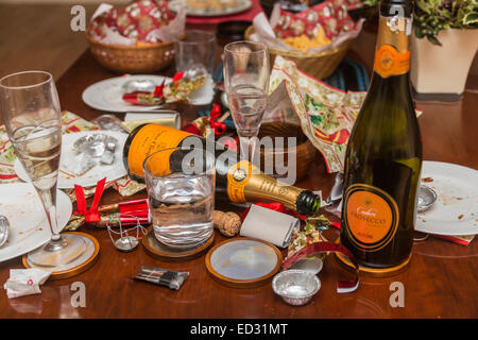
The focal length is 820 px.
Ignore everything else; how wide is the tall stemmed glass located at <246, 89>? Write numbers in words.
Six centimetres.
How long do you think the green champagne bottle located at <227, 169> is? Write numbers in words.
Thirty centimetres.
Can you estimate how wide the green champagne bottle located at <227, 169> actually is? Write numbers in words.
Seven centimetres.
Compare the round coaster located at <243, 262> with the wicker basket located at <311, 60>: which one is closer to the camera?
The round coaster.
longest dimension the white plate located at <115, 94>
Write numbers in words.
Twenty-five centimetres.
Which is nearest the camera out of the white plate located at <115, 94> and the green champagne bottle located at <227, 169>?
The green champagne bottle.
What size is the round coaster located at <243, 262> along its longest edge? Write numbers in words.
Ten centimetres.
